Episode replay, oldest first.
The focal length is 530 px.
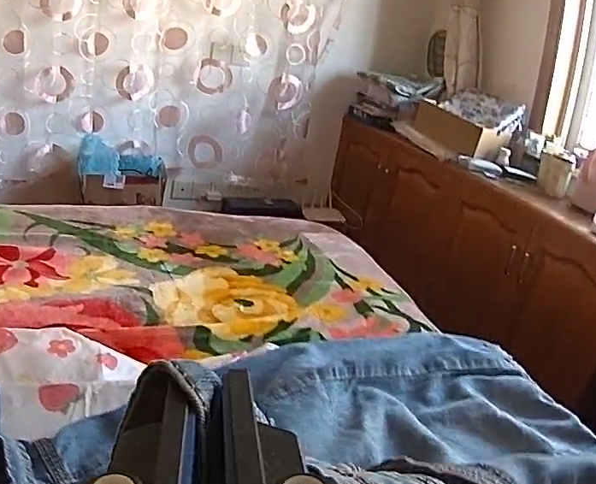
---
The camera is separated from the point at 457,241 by 1706 mm.
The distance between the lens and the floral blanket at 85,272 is 1007 mm.
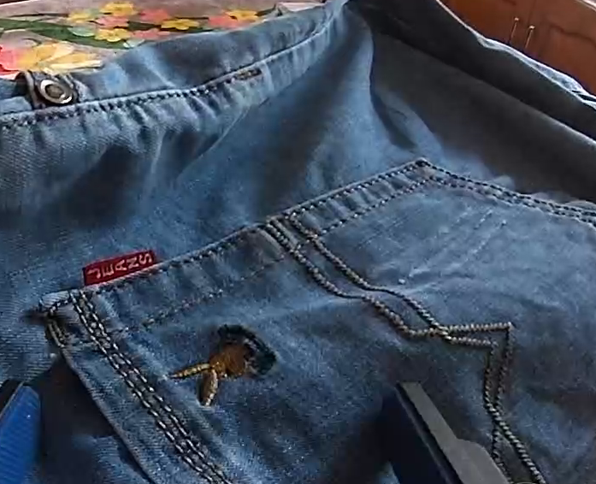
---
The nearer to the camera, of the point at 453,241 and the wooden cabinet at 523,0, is the point at 453,241.
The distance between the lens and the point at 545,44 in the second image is 1222 mm.
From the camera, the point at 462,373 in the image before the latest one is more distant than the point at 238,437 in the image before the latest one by 387 mm.
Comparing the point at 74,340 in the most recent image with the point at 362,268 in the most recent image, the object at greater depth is the point at 362,268 in the most recent image.
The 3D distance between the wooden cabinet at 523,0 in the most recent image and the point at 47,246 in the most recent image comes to 1458 mm.
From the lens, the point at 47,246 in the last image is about 123 mm away.
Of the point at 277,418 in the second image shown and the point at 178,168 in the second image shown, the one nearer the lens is the point at 277,418 in the second image shown.
